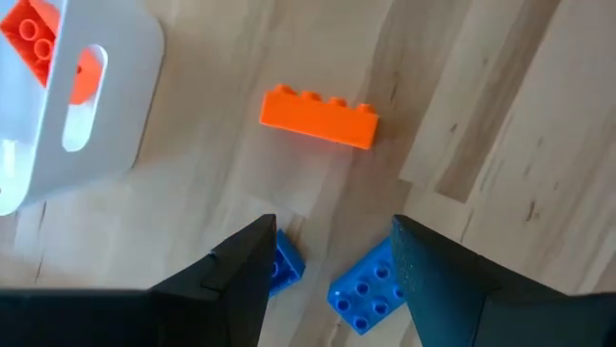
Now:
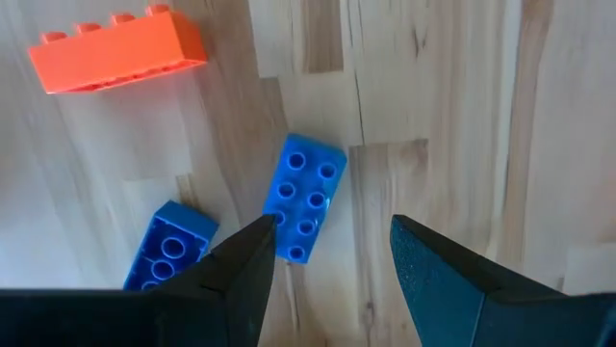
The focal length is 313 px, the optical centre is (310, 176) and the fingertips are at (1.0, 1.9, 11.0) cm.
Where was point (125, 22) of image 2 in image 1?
[339, 106]
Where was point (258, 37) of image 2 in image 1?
[415, 150]
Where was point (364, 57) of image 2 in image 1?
[485, 203]
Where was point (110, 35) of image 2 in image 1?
[324, 108]
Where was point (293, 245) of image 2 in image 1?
[361, 317]
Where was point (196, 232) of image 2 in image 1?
[293, 265]
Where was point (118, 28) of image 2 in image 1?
[332, 107]
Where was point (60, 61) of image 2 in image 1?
[281, 108]
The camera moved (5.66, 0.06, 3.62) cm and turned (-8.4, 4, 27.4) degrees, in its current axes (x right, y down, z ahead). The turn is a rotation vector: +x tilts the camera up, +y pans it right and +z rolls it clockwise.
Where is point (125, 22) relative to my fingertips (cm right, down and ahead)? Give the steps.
In image 1: (339, 106)
Lens distortion: small
Without the rotation = (339, 106) rotated by (8.4, -4, -27.4) degrees = (271, 57)
Parallax in x = 271 - 125 = 146 px
Pixels from centre = 271 - 310 = -39 px
Depth = (focal length × move right - pixels from centre × move ahead) / parallax = (313 × 5.66 - (-39) × 3.62) / 146 = (1771.58 - (-141.18)) / 146 = 1912.76 / 146 = 13.1 cm
Right of the camera = (x - centre x) × depth / focal length = (125 - 310) × 13.1 / 313 = -7.7 cm
Down from the camera = (y - centre y) × depth / focal length = (22 - 176) × 13.1 / 313 = -6.4 cm
From the fingertips = (right, down, depth) - fingertips = (-7.7, -6.4, 13.1) - (1.0, 1.9, 11.0) = (-8.7, -8.3, 2.1) cm
Would the fingertips close on that exact spot? no
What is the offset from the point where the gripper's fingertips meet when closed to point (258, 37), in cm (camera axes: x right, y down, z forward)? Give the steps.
In image 1: (415, 150)
Lens distortion: small
Without the rotation = (415, 150) rotated by (8.4, -4, -27.4) degrees = (360, 64)
Parallax in x = 360 - 258 = 102 px
Pixels from centre = 360 - 310 = 50 px
Depth = (focal length × move right - pixels from centre × move ahead) / parallax = (313 × 5.66 - 50 × 3.62) / 102 = (1771.58 - 181) / 102 = 1590.58 / 102 = 15.6 cm
Right of the camera = (x - centre x) × depth / focal length = (258 - 310) × 15.6 / 313 = -2.6 cm
Down from the camera = (y - centre y) × depth / focal length = (37 - 176) × 15.6 / 313 = -6.9 cm
From the fingertips = (right, down, depth) - fingertips = (-2.6, -6.9, 15.6) - (1.0, 1.9, 11.0) = (-3.6, -8.8, 4.6) cm
Would the fingertips close on that exact spot? no
